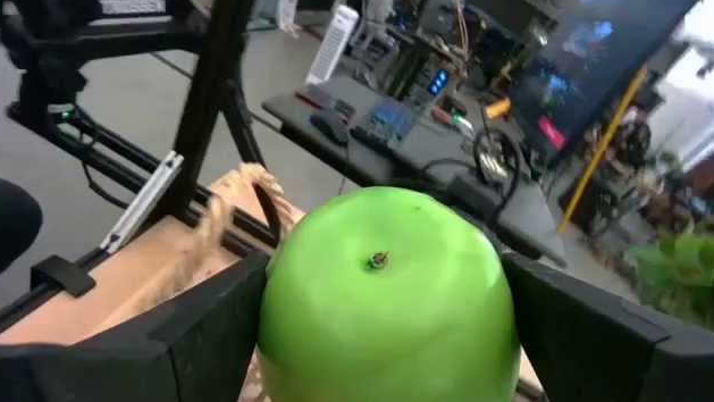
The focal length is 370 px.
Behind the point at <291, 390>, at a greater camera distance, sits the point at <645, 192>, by 162.8 inches.
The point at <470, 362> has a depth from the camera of 3.0 inches.
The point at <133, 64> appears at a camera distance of 92.4 inches.
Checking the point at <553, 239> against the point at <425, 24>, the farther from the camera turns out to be the point at <425, 24>.
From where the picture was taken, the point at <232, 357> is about 3.2 inches away.
